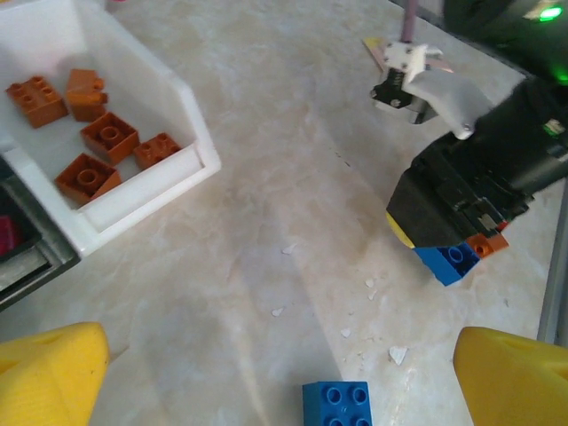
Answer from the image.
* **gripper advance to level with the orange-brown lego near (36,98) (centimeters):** 23
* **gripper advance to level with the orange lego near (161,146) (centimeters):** 21
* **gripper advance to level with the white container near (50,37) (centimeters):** 25
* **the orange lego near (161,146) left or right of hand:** left
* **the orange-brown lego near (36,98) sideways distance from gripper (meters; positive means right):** -0.20
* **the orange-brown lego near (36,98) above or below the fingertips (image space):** above
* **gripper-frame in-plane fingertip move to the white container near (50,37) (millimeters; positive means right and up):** -189, 79
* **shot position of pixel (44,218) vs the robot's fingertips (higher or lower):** higher
